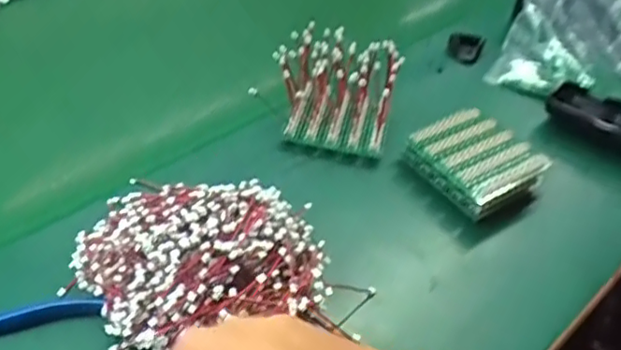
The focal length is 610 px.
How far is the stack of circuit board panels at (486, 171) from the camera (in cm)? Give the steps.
Endpoints: (434, 121), (522, 195)
Real size: about 9.2 cm
Apparent size = sqrt((522 - 434)^2 + (195 - 121)^2) = 115 px
Depth = focal length * real size / apparent size = 610 * 9.2 / 115 = 48.8 cm
